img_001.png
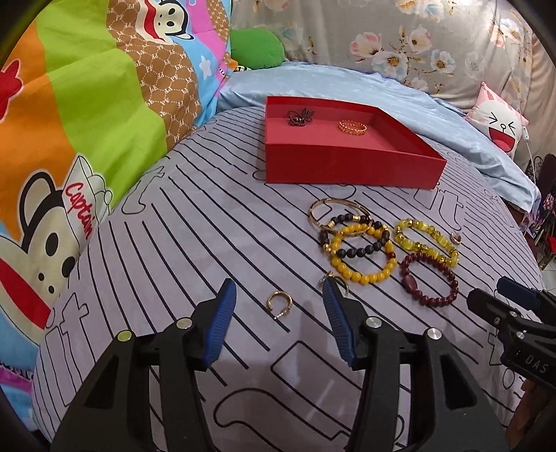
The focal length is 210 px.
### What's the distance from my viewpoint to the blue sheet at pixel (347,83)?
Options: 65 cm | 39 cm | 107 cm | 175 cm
65 cm

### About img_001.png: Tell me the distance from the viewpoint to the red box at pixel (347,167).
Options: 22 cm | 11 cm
22 cm

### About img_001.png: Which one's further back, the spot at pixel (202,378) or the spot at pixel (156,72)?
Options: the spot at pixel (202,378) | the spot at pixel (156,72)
the spot at pixel (156,72)

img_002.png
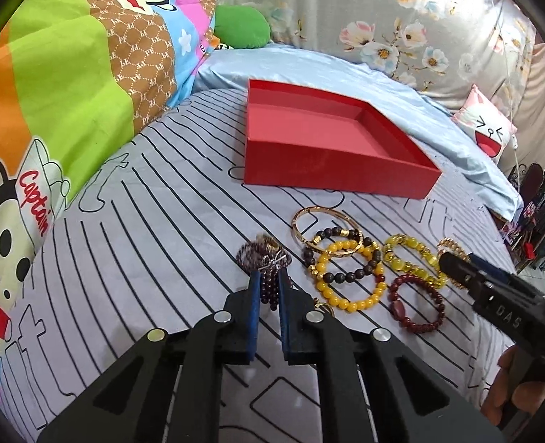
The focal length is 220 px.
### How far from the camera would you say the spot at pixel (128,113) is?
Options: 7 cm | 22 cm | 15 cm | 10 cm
22 cm

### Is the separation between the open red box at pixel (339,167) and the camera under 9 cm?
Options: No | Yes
No

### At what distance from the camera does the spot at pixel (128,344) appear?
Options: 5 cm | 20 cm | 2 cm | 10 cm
10 cm

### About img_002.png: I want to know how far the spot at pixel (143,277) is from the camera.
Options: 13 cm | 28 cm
13 cm

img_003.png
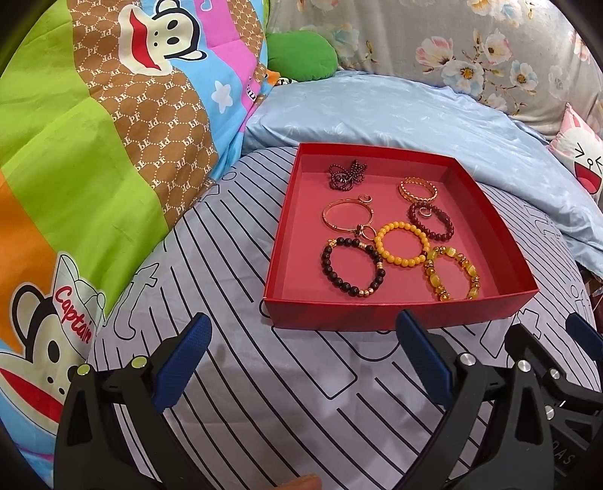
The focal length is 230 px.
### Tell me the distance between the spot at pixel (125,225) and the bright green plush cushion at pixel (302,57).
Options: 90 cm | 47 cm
90 cm

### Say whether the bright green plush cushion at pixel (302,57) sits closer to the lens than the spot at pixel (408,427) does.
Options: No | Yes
No

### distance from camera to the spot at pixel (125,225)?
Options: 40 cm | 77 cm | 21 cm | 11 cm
21 cm

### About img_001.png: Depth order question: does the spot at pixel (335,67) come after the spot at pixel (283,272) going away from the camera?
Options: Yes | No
Yes

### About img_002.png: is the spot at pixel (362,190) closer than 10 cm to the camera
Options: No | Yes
No

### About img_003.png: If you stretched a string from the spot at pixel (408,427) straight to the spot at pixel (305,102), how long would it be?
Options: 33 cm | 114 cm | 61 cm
61 cm

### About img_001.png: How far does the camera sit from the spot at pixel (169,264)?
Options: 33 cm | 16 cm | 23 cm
16 cm

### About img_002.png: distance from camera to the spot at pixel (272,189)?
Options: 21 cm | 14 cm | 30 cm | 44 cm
21 cm

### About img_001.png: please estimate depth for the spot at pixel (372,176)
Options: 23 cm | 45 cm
23 cm

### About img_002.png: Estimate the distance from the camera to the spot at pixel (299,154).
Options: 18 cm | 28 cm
18 cm

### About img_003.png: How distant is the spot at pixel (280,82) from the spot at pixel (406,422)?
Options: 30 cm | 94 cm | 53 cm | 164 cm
94 cm

